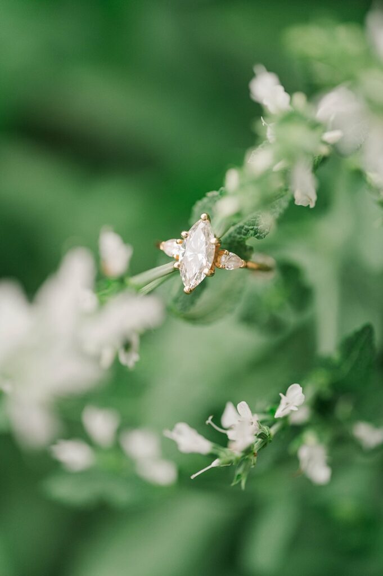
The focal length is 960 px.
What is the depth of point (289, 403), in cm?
12.3
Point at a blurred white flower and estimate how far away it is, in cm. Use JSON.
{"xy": [344, 117], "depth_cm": 12.4}
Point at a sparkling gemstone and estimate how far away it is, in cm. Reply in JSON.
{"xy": [197, 253], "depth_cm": 12.6}
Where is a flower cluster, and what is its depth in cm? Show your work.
Location: (244, 437)
Edges: (165, 435), (316, 455)
Apparent size = sqrt((316 - 165)^2 + (455 - 435)^2) = 152 px
Real size ≈ 2.0 cm
Depth = focal length * real size / apparent size = 960 * 2.0 / 152 = 12.6 cm
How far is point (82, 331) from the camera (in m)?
0.123
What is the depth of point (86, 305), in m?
0.125
